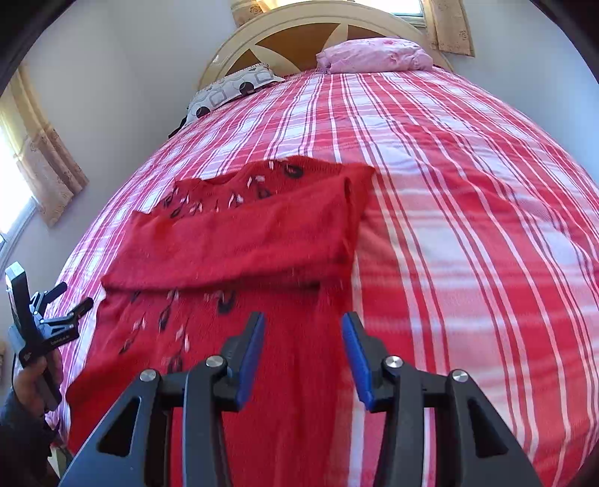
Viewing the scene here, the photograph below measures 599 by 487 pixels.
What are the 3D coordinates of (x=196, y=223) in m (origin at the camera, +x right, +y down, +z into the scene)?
(-0.138, -0.045, 0.279)

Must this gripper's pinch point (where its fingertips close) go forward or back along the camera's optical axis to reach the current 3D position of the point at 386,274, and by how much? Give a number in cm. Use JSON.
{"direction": "forward", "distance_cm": 4.7}

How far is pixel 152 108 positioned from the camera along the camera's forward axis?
1.413m

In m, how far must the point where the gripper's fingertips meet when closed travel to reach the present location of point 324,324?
0.027

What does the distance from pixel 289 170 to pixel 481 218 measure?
24.0cm

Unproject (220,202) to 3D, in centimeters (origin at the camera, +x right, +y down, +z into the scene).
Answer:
(-11.6, -8.0, 31.0)

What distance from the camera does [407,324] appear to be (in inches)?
5.66

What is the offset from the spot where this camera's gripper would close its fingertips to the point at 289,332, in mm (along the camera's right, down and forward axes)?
(-10, 17, 29)

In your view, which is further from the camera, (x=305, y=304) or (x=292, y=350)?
(x=305, y=304)

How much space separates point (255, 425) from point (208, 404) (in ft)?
0.297

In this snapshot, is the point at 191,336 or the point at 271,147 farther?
the point at 271,147

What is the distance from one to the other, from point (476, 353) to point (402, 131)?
35.6 cm

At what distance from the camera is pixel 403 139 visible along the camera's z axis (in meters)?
0.300

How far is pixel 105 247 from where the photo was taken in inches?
15.91

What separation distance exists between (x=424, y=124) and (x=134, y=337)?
0.553 m

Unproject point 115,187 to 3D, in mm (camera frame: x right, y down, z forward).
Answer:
(-1379, -523, 1222)

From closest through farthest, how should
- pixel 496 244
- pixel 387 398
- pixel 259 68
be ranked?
pixel 387 398, pixel 496 244, pixel 259 68

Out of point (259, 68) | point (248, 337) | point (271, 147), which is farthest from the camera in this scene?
point (259, 68)

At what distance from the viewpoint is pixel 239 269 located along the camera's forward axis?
0.194 m

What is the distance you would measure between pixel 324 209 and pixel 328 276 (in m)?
0.073

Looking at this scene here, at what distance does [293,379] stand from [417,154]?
1.011ft

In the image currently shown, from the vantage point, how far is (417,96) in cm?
44.6

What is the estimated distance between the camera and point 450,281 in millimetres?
155

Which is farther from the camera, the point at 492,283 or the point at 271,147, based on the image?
the point at 271,147

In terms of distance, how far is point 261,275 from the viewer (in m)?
0.188

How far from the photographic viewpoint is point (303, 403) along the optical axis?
0.396 feet

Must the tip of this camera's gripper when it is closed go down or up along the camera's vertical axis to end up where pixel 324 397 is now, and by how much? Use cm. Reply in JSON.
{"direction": "down", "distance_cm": 4.9}
